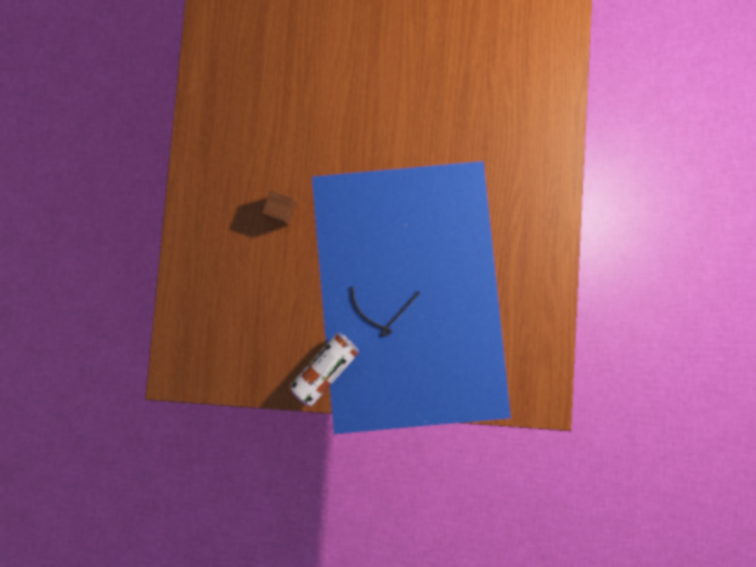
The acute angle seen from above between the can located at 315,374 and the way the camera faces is 42 deg.
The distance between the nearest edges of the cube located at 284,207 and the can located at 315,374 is 21.9 cm.
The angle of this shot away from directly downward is 5 deg.
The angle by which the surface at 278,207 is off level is 0 deg.
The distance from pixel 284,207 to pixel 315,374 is 30.3 cm.
